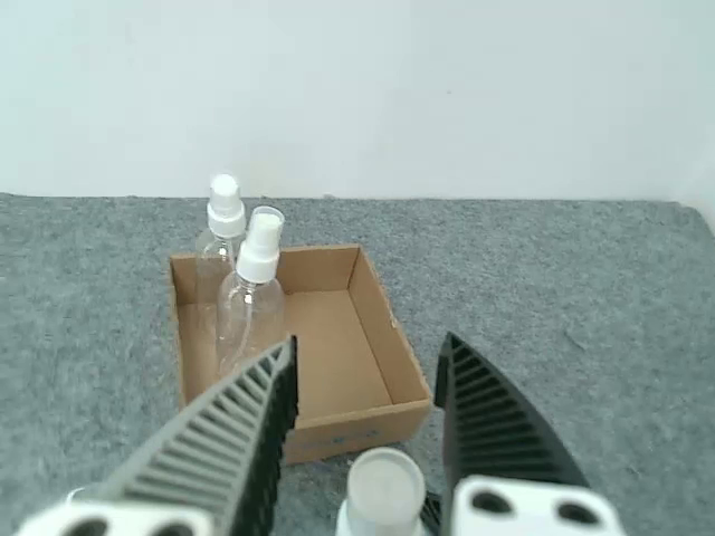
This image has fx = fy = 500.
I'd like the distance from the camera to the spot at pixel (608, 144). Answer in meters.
0.599m
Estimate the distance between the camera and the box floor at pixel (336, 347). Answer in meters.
0.399m
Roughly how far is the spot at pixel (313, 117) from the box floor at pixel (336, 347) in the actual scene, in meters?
0.232m
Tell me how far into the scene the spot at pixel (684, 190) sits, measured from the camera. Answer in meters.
0.672m
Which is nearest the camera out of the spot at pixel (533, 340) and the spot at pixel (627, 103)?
the spot at pixel (533, 340)
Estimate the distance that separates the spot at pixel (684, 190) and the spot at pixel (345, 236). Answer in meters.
0.488m
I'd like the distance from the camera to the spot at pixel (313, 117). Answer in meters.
0.490m
